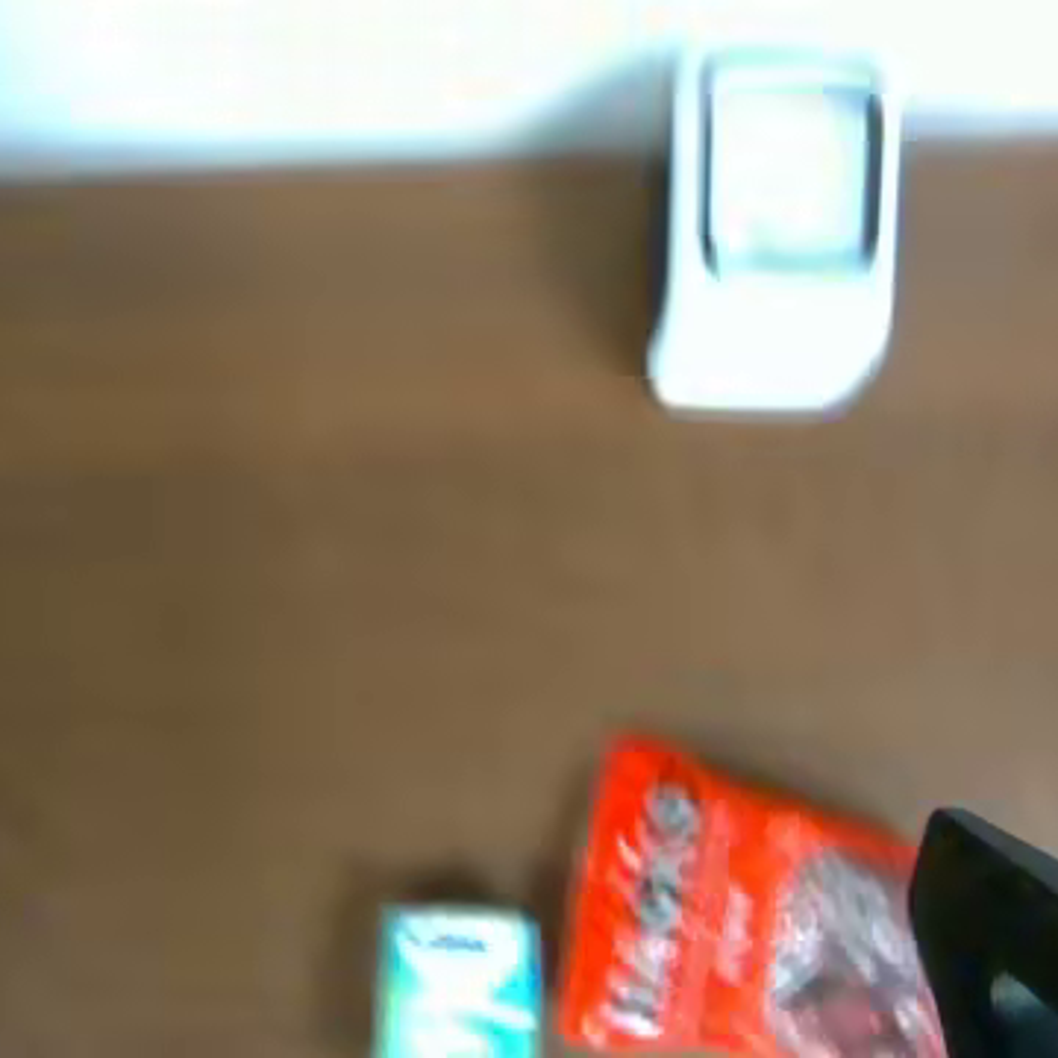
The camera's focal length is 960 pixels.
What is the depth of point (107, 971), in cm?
36.8
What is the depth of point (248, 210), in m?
0.453
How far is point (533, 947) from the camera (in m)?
0.373
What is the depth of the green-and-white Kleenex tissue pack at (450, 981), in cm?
35.0
